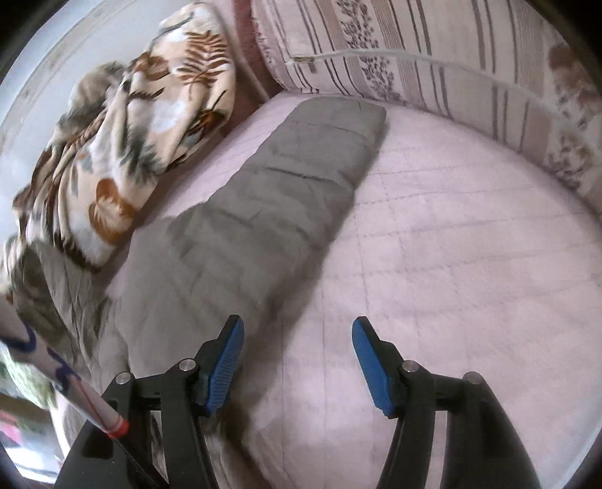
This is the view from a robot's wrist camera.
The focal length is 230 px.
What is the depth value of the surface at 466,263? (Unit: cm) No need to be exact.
14 cm, roughly.

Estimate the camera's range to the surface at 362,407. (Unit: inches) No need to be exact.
Maybe 5 in.

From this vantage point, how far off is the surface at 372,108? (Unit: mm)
About 222 mm.

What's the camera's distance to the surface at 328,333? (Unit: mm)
Around 166 mm.

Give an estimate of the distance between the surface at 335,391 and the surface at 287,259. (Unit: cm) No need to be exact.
About 10 cm.

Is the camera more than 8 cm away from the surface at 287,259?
Yes.

